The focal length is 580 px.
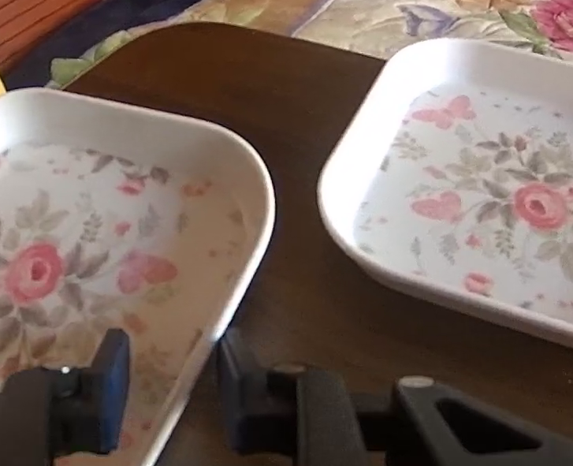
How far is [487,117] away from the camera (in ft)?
0.804

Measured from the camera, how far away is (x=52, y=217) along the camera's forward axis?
0.592 ft

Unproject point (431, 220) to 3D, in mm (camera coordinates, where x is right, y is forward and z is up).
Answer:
(53, 209, 4)

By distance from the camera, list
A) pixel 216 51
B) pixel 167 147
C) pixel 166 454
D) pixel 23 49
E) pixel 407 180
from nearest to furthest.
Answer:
pixel 166 454 < pixel 167 147 < pixel 407 180 < pixel 216 51 < pixel 23 49

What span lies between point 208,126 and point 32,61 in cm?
60.6

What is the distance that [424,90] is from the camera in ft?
0.847

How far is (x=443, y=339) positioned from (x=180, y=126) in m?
0.107

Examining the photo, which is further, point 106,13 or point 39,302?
point 106,13

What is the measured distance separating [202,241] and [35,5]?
2.340 ft

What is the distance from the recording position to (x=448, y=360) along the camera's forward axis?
0.573ft

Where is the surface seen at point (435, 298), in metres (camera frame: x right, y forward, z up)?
(0.047, 0.180, -0.020)

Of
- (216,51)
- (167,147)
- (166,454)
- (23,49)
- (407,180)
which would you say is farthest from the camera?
(23,49)

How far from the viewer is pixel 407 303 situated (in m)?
0.190

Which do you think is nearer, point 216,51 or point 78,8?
point 216,51

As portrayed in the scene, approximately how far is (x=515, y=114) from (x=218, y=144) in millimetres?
144

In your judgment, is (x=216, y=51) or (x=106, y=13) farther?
(x=106, y=13)

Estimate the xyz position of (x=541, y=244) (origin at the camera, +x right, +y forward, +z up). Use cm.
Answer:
(9.3, 19.7, -0.5)

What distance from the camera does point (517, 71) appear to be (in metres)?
0.250

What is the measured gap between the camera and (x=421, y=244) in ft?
0.665

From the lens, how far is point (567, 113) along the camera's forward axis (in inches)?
9.57

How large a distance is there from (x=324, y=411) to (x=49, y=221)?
0.427 ft

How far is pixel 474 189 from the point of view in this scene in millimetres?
217

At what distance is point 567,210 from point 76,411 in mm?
188
